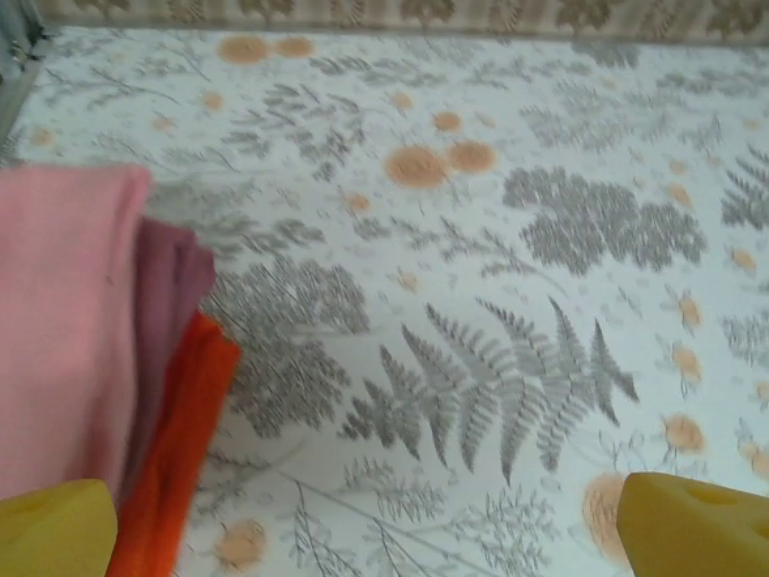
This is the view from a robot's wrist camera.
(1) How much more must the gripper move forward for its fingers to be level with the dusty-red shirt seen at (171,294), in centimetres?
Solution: Close to 11.4 centimetres.
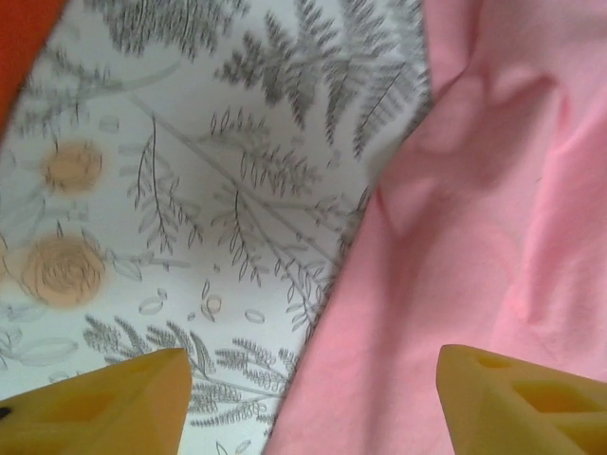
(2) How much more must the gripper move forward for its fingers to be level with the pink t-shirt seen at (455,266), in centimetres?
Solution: Close to 4.4 centimetres.
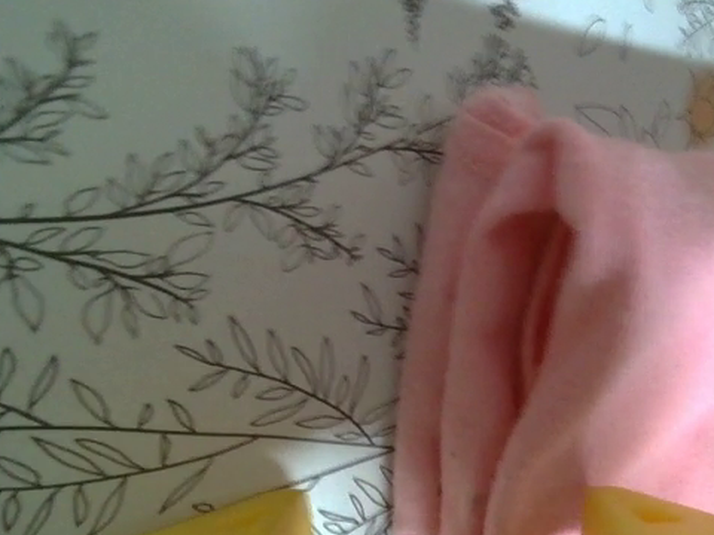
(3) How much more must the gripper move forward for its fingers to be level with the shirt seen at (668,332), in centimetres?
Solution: Close to 0.9 centimetres.
